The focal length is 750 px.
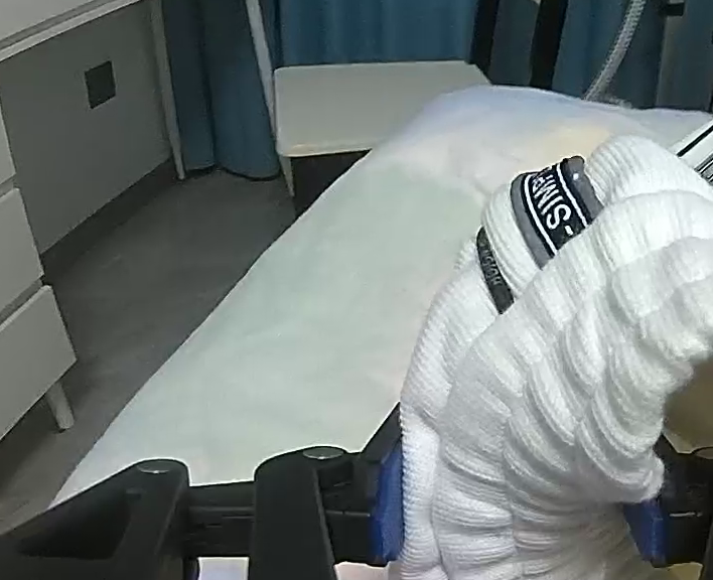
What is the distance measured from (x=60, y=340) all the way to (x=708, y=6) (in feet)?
4.694

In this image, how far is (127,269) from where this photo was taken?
72.60 inches

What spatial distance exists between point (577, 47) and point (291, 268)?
1.294 meters

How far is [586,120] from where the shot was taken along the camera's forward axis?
57.4 cm

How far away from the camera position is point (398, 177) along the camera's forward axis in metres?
0.533

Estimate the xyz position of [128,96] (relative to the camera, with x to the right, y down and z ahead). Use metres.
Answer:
(-0.634, -0.503, 1.938)

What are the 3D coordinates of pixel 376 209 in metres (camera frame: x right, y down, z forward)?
(0.013, -0.053, 0.505)

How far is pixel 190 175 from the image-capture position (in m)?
2.213

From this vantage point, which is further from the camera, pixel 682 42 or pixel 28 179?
pixel 28 179

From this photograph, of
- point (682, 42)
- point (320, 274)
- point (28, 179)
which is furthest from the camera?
point (28, 179)

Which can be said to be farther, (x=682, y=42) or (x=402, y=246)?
(x=682, y=42)

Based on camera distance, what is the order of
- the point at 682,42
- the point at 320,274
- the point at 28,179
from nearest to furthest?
the point at 320,274, the point at 682,42, the point at 28,179

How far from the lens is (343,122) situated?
127.4 cm

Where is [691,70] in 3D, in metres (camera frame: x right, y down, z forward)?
(0.700, -0.467, 1.443)

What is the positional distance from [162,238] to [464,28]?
0.936m

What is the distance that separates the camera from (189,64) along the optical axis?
2027 mm

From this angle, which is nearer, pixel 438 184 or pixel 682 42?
pixel 438 184

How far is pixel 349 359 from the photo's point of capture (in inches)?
14.85

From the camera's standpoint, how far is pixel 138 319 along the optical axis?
5.503ft

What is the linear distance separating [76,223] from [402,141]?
149.9 cm

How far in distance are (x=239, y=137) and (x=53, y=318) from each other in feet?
3.209

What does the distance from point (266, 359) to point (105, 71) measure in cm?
168.8

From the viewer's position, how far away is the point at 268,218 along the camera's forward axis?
6.534ft
